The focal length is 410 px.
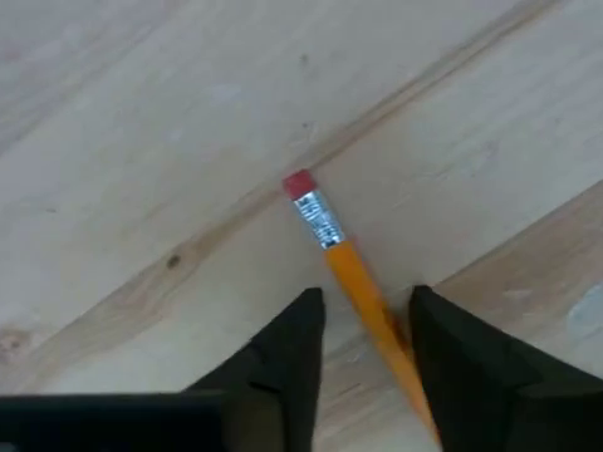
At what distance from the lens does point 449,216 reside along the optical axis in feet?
0.270

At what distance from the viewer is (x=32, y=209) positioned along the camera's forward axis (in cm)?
9.3

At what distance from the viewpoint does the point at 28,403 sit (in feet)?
0.122

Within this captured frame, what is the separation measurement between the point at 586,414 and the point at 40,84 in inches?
4.31

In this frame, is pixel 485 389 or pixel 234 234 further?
pixel 234 234

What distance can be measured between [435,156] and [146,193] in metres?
0.061

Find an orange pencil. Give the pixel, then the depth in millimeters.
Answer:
[347,269], 87 millimeters

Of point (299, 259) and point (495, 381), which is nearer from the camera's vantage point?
point (495, 381)

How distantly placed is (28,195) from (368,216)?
7.5 cm

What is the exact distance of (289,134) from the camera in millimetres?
84

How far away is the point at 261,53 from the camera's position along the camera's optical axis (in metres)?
0.082

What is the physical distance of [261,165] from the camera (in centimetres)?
8.5

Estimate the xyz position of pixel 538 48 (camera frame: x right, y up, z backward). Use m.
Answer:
(0.046, 0.034, -0.075)

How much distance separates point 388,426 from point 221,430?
68 mm

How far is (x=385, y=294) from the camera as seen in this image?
0.087 meters

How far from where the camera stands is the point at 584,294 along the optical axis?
0.254ft

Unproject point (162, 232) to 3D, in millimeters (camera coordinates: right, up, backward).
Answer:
(-30, -2, -90)
